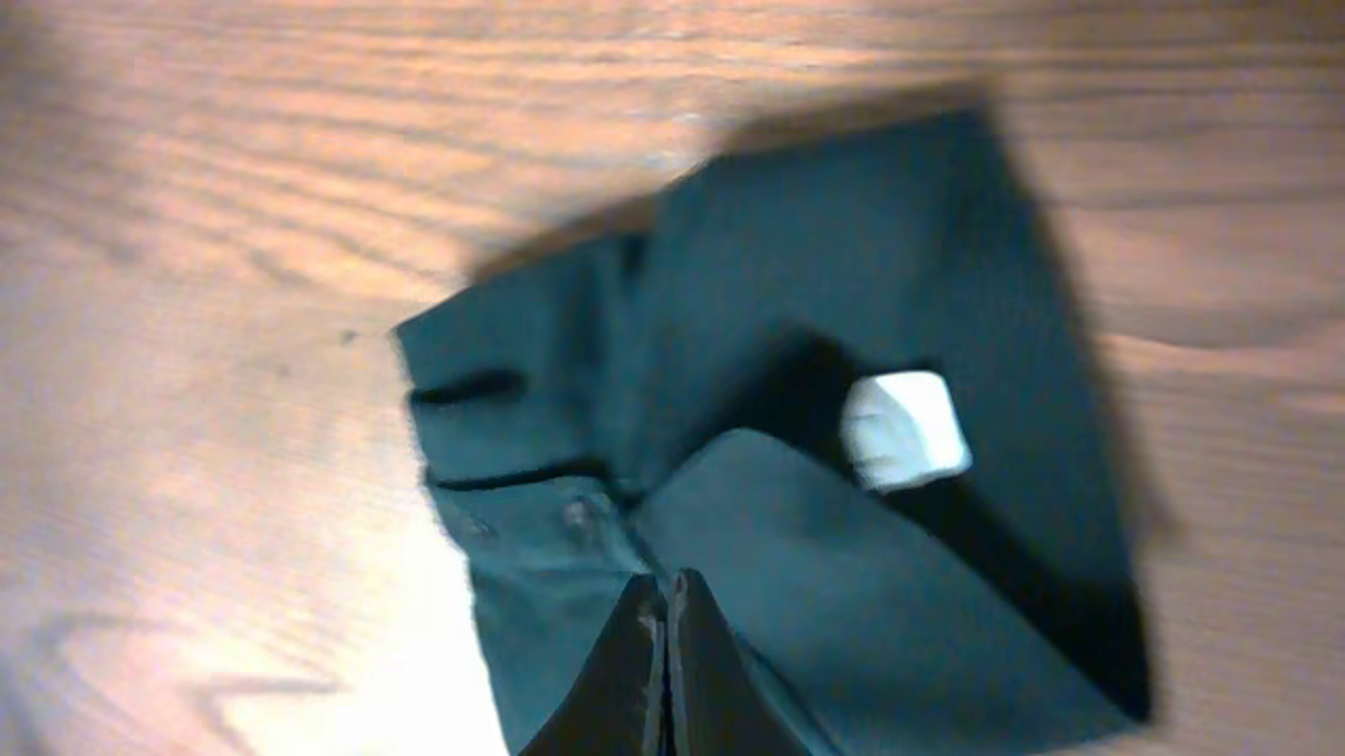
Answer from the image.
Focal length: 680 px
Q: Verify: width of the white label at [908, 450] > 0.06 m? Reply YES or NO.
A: NO.
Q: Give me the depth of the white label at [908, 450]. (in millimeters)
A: 184 mm.
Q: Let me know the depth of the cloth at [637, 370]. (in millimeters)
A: 182 mm.
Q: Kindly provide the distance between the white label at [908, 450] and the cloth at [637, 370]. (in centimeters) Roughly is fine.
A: 8 cm.
